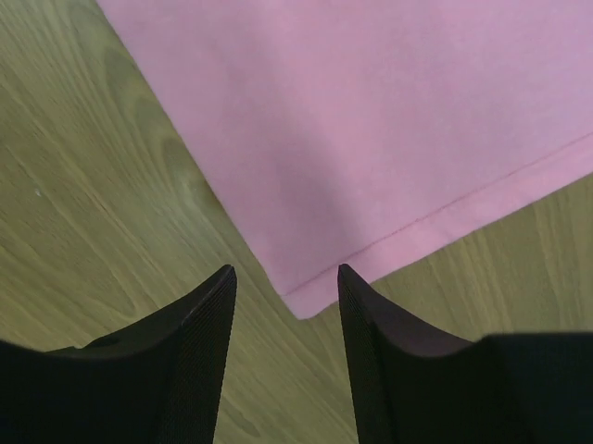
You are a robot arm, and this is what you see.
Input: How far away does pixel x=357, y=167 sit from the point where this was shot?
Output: 187 mm
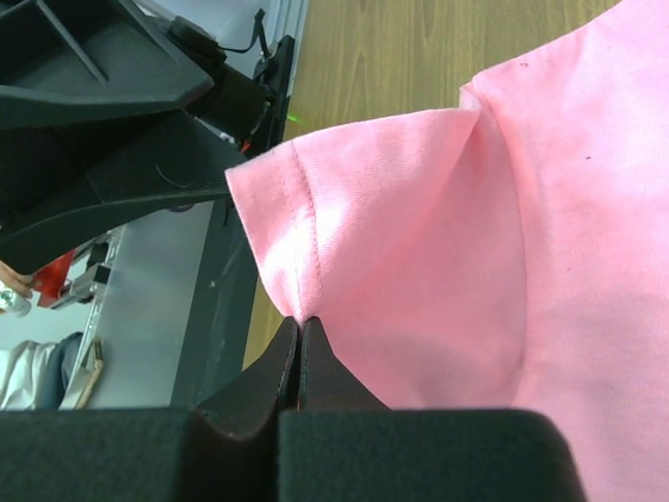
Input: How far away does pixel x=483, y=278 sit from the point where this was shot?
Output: 212 mm
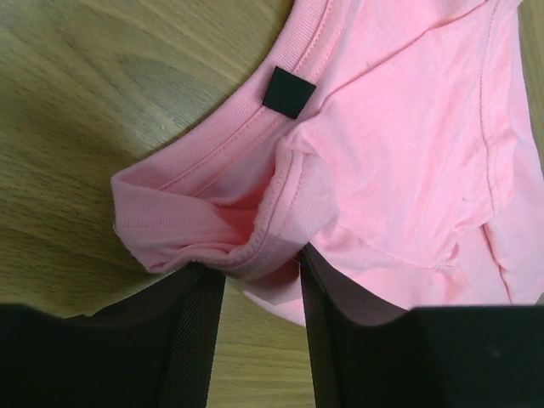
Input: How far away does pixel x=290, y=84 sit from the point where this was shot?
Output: 136 mm
